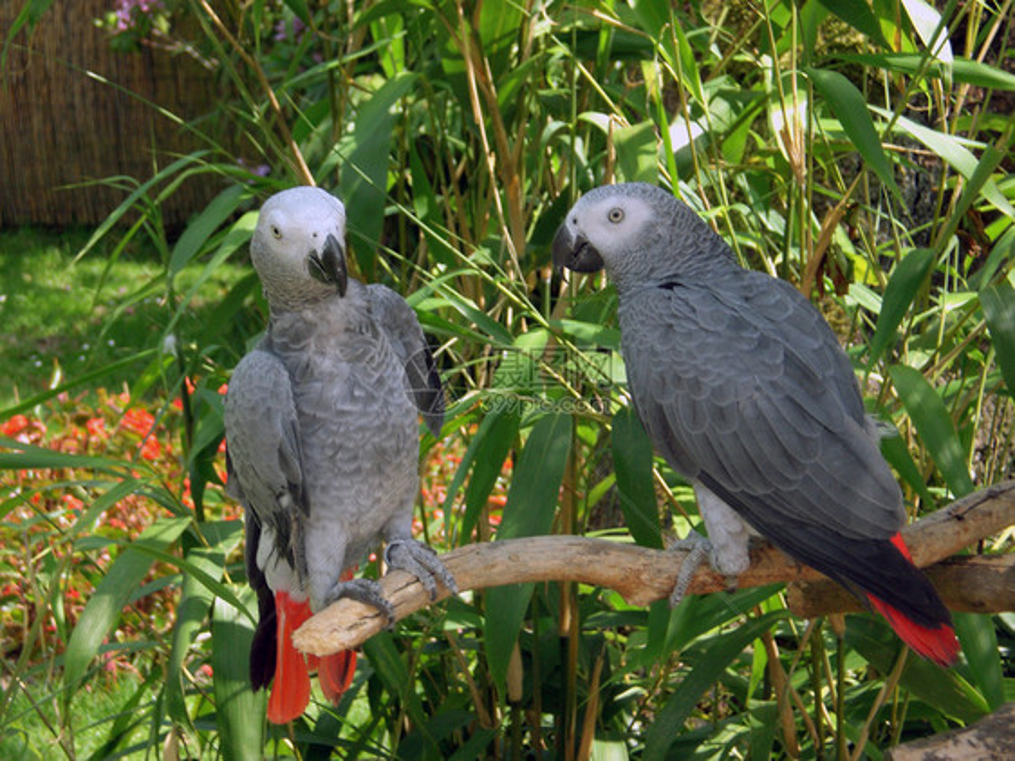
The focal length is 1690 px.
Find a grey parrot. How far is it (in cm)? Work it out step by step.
Position in the image: (324, 441)
Edge pixels: (291, 720), (331, 196)
Apparent size = sqrt((331 - 291)^2 + (720 - 196)^2) = 526 px
Physical size ≈ 30.8 cm
Depth = focal length * physical size / apparent size = 1690 * 30.8 / 526 = 99.0 cm
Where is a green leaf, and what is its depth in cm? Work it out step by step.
Position in the image: (524, 523)
Edge pixels: (492, 675), (553, 414)
Apparent size = sqrt((553 - 492)^2 + (675 - 414)^2) = 268 px
Physical size ≈ 16.2 cm
Depth = focal length * physical size / apparent size = 1690 * 16.2 / 268 = 102.2 cm
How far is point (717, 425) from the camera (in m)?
0.984
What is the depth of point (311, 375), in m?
0.988
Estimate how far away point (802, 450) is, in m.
0.965
